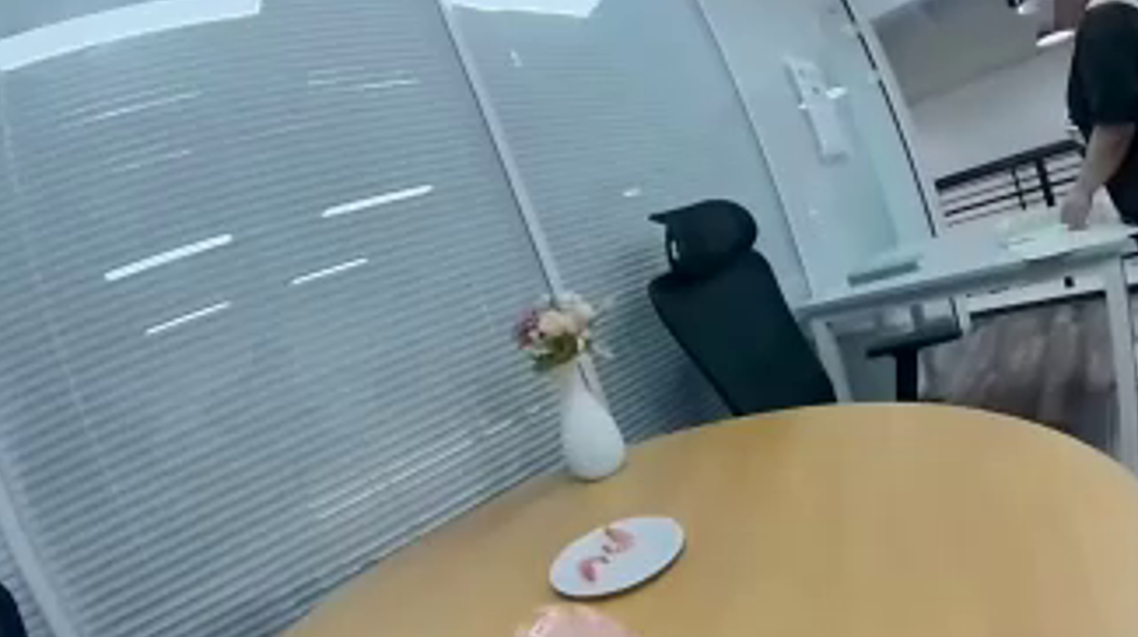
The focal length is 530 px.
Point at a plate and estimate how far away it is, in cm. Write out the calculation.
Position in the image: (597, 565)
Endpoints: (554, 588), (679, 525)
Apparent size = √((679 - 554)² + (588 - 525)²) = 140 px
Actual size ≈ 15.4 cm
Distance from the camera = focal length · actual size / apparent size = 530 · 15.4 / 140 = 58.3 cm
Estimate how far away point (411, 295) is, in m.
1.01
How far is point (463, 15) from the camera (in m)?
1.11
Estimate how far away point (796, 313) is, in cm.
167.0
